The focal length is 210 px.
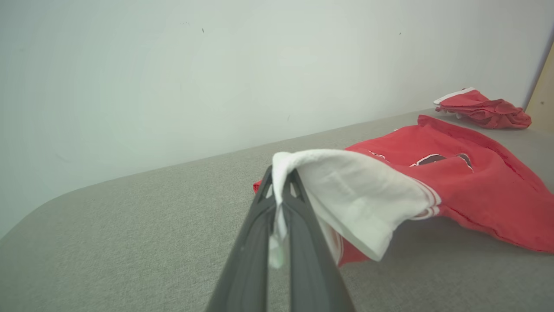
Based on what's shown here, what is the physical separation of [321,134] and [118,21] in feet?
1.653

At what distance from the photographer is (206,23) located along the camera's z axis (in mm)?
476

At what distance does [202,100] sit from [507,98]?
1356mm

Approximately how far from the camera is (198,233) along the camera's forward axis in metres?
0.251

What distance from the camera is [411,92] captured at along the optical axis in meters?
0.743

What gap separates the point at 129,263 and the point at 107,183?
0.811ft

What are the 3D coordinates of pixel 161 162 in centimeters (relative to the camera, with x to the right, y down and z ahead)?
(-31.9, -0.7, 56.9)

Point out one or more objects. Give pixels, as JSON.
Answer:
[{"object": "sleeve", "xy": [346, 190]}]

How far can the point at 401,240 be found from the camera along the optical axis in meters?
0.224

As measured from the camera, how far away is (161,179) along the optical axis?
0.373m

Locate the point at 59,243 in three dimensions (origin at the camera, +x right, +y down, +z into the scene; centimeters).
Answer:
(-28.9, 10.4, 26.1)

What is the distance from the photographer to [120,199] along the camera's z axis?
332 mm

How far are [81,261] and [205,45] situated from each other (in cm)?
48.1

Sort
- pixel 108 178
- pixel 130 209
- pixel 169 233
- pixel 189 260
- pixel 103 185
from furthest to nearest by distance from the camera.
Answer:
1. pixel 108 178
2. pixel 103 185
3. pixel 130 209
4. pixel 169 233
5. pixel 189 260

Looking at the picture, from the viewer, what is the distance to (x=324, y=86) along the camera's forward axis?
632mm

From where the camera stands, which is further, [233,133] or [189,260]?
[233,133]

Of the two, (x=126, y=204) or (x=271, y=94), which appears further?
(x=271, y=94)

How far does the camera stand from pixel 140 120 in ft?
1.679
